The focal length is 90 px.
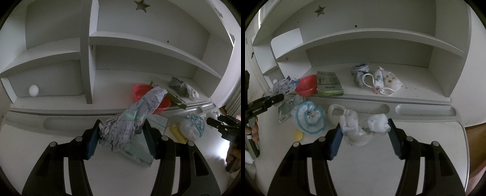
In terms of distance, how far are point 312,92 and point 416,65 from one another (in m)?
0.36

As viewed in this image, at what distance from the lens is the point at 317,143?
67 mm

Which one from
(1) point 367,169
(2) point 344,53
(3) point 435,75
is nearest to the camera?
(1) point 367,169

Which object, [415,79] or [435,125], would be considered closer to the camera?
[435,125]

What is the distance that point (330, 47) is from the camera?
313mm

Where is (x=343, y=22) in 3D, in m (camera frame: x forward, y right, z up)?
(0.242, -0.083, 0.277)

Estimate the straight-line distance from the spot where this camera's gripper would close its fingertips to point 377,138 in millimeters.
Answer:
35

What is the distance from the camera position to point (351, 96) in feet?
0.68

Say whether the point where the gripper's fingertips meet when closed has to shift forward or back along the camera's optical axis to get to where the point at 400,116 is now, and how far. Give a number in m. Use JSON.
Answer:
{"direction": "forward", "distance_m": 0.038}

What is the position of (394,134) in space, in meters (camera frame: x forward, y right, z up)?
(0.088, 0.029, -0.036)

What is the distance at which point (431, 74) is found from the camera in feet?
0.84

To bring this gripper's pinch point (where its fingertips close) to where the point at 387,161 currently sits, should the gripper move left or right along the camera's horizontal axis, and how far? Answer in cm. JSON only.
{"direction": "right", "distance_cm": 3.1}

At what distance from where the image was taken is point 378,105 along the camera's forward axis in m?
0.19

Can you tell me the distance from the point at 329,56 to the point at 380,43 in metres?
0.21

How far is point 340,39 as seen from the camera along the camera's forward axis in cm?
15.0

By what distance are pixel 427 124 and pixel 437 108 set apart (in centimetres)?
5.5

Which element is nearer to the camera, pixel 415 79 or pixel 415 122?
pixel 415 122

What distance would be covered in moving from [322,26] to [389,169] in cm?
46.4

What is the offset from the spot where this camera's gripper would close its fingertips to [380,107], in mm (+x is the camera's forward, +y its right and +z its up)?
(59, 28, 22)

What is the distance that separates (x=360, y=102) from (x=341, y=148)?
10.1cm

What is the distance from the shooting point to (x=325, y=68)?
1.128 ft

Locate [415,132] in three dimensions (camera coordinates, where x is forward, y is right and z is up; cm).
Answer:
(14.3, 8.9, -5.7)

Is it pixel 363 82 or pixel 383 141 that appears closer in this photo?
pixel 383 141

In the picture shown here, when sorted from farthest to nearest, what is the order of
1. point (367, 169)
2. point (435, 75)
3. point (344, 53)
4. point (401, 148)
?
point (344, 53)
point (435, 75)
point (367, 169)
point (401, 148)

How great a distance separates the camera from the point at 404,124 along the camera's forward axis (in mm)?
156

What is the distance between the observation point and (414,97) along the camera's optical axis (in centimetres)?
19.2
